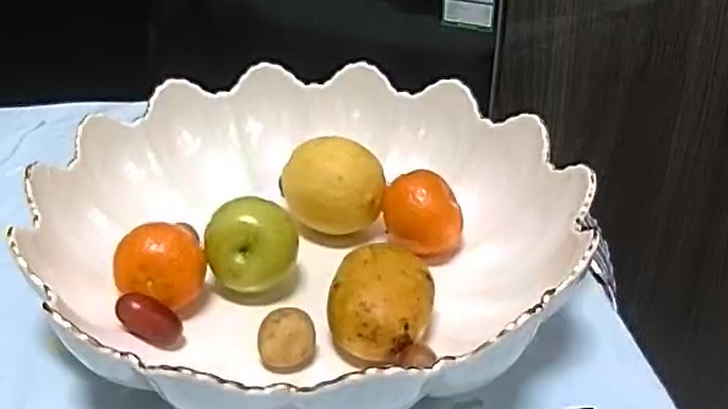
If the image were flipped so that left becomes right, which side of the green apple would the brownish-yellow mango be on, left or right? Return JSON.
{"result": "left"}
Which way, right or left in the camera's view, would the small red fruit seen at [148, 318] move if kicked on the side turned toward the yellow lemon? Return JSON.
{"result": "left"}
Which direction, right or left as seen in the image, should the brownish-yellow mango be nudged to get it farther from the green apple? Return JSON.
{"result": "right"}
